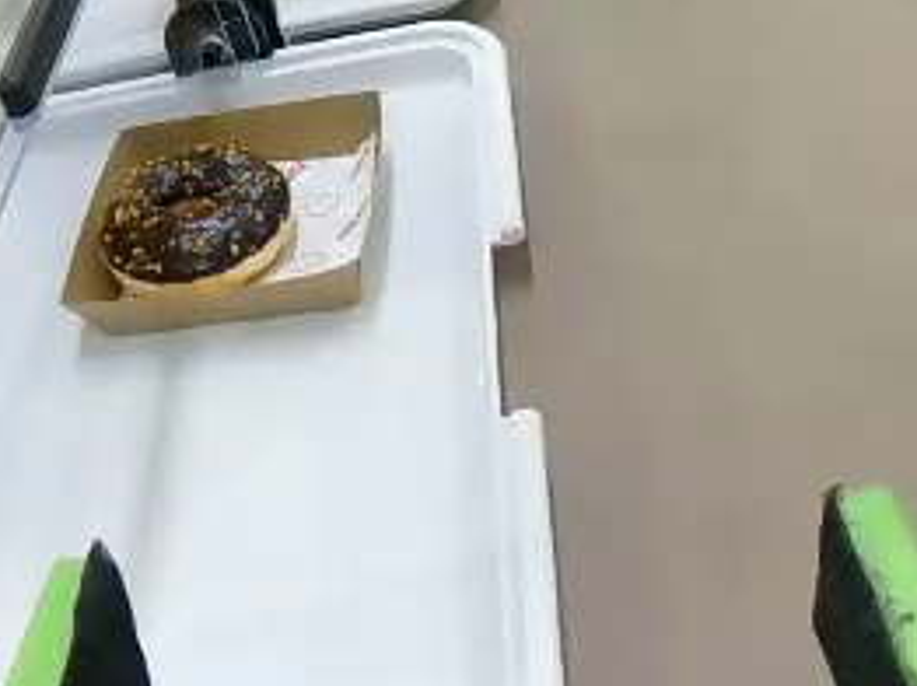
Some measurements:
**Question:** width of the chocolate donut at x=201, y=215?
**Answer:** About 8.9 cm, judging by the image.

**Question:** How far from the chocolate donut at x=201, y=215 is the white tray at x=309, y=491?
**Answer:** Just about 15.7 cm.

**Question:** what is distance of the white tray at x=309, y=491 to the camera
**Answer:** About 48.4 cm from the camera.

